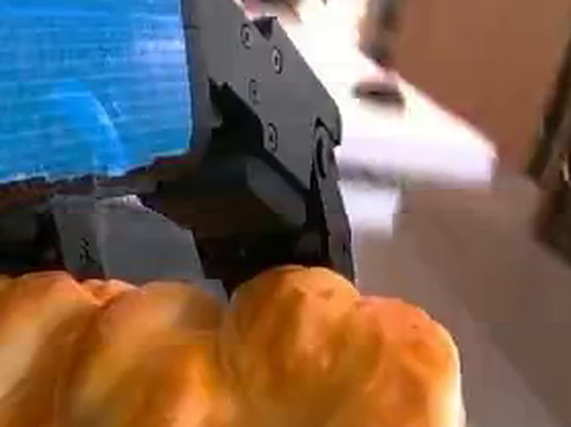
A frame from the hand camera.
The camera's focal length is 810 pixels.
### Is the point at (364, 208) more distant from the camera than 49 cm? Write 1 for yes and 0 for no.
1

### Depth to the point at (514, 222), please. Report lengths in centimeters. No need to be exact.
357

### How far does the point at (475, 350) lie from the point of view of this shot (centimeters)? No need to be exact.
236

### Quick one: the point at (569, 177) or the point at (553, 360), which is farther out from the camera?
point at (569, 177)

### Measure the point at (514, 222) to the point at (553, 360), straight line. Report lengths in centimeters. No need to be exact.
126

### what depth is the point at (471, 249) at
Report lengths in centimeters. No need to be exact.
314

